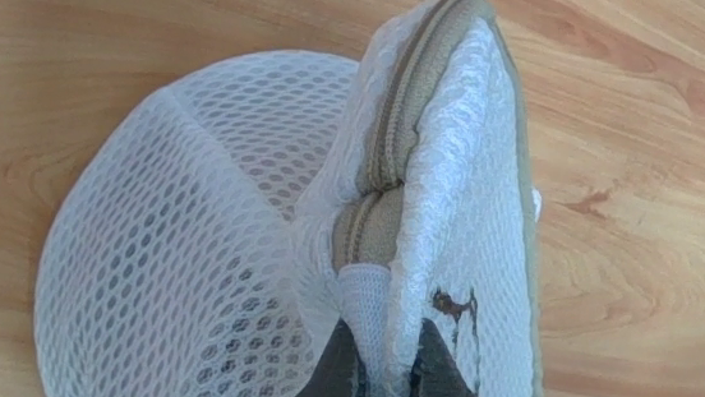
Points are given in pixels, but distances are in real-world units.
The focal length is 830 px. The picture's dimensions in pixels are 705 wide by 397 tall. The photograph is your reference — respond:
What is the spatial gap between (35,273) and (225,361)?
0.10 meters

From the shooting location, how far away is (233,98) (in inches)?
8.85

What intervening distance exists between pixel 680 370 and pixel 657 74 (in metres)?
0.15

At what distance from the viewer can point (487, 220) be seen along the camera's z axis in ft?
0.59

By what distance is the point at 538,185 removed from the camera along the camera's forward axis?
1.066ft

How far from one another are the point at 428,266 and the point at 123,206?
11.4 cm

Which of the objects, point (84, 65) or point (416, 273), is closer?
point (416, 273)

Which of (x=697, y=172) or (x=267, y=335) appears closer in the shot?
(x=267, y=335)

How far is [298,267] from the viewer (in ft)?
0.53

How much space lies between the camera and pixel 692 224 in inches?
14.75

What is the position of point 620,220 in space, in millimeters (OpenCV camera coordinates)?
(115, 9, 351)

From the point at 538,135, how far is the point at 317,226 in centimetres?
18.6

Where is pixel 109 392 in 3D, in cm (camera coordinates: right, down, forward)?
(-5.6, 4.5, 19.3)

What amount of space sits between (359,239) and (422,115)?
26 mm

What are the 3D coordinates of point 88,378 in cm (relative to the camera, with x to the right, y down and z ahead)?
(-6.4, 4.4, 20.3)

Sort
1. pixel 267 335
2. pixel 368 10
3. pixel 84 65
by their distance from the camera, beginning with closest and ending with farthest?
1. pixel 267 335
2. pixel 84 65
3. pixel 368 10

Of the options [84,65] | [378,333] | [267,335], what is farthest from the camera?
[84,65]

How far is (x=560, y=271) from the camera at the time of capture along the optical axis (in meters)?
0.34

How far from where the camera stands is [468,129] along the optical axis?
15.2 centimetres

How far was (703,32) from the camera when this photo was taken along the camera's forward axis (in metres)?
0.35

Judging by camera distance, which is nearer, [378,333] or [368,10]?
[378,333]

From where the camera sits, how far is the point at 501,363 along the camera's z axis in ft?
0.63
